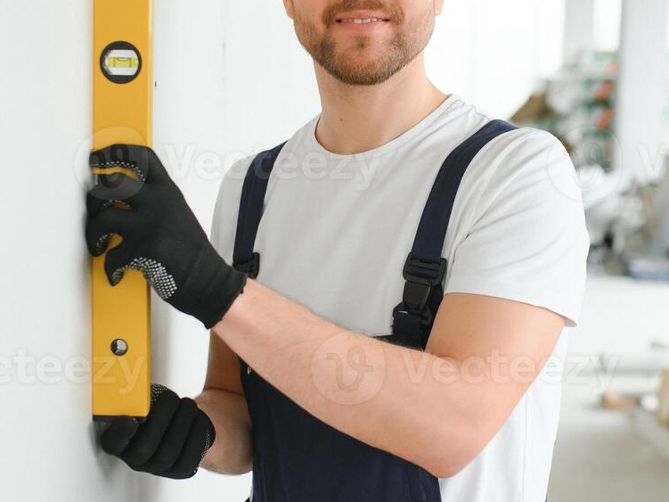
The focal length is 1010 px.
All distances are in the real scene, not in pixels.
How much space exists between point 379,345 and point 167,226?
25 centimetres

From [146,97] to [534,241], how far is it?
1.53 feet

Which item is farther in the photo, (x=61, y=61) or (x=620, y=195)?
(x=620, y=195)

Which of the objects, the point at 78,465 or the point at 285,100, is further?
the point at 285,100

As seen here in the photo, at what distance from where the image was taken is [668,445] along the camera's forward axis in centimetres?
464

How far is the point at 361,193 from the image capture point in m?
1.34

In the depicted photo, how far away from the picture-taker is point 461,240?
1.20 meters

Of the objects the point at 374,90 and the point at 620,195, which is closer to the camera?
the point at 374,90

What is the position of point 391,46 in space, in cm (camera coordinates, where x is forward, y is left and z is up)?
(131, -7, 27)

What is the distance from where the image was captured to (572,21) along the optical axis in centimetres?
1411

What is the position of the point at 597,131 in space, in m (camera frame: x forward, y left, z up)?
(11.44, -3.04, 1.38)

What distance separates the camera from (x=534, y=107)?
11.9 meters

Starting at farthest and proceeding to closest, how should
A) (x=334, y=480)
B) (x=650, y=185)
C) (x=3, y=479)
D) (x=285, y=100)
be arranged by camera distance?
(x=650, y=185)
(x=285, y=100)
(x=334, y=480)
(x=3, y=479)

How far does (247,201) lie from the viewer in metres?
1.46

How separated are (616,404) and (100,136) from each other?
181 inches

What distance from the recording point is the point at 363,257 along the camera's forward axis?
4.28 feet

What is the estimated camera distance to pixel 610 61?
38.6 ft

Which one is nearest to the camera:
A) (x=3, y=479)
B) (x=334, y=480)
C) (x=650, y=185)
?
(x=3, y=479)

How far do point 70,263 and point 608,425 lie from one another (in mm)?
4396

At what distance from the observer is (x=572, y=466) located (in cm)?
455

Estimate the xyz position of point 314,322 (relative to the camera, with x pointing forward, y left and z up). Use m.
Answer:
(1.10, 0.02, -0.08)

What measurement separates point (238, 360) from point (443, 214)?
420 mm

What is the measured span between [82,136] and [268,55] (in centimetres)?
115
